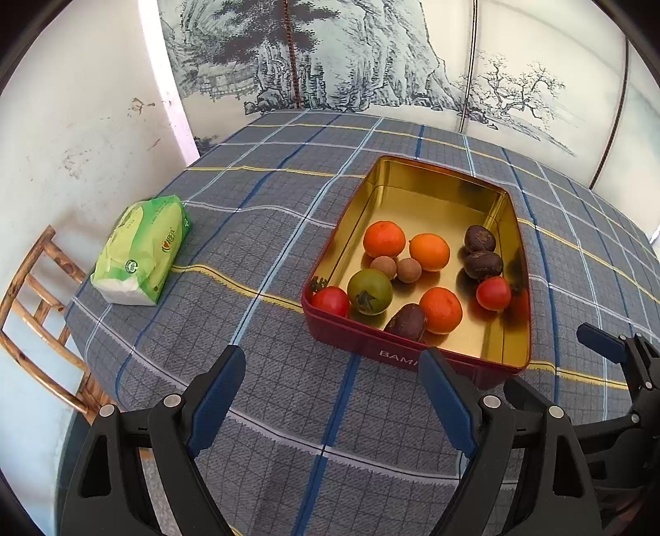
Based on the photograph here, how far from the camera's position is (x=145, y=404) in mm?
154

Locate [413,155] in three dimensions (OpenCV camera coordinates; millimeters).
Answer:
(146, -218, 392)

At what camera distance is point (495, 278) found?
0.20 metres

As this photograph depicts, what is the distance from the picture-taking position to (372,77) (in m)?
0.53

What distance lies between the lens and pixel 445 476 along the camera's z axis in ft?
0.42

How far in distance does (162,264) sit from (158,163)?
860 mm

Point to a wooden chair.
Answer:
[28,313]

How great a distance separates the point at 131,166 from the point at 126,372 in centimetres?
89.0

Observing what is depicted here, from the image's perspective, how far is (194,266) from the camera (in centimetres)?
24.0

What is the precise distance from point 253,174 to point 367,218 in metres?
0.21

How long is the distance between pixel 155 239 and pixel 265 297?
0.470ft

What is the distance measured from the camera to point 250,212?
0.29 metres

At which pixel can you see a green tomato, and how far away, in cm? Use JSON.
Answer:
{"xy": [370, 285], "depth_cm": 19.3}

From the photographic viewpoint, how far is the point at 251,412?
16.6 centimetres

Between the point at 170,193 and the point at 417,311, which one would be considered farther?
the point at 170,193

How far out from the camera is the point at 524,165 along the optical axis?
403mm

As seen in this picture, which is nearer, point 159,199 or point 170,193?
point 159,199

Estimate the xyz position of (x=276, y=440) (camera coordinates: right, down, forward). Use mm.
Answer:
(-39, 116, 152)

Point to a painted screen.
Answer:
(350,54)

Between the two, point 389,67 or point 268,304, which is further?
point 389,67
